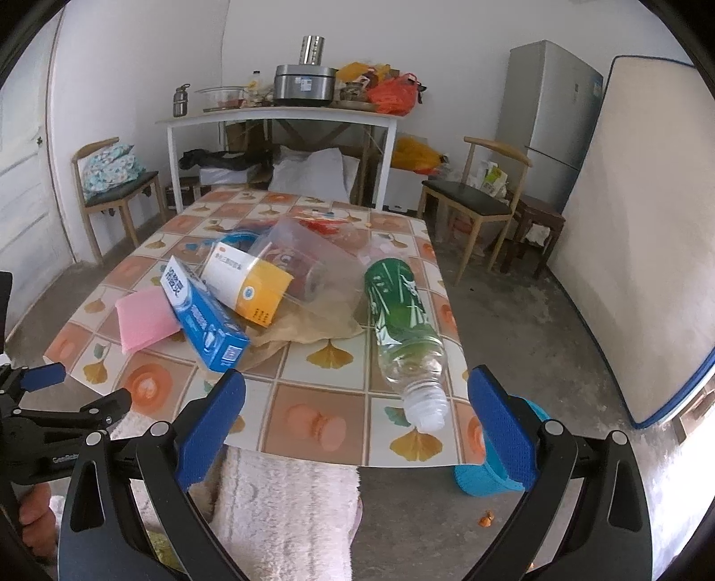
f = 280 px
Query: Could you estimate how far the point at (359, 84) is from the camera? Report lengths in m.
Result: I'd estimate 0.980 m.
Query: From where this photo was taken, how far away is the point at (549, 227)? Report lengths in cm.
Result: It's about 123.7 cm away.
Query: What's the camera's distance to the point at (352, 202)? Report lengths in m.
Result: The depth is 1.712 m.
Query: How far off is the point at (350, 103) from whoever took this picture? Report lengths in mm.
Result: About 887 mm.
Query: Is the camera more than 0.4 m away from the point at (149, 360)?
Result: no
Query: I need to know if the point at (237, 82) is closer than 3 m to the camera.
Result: yes
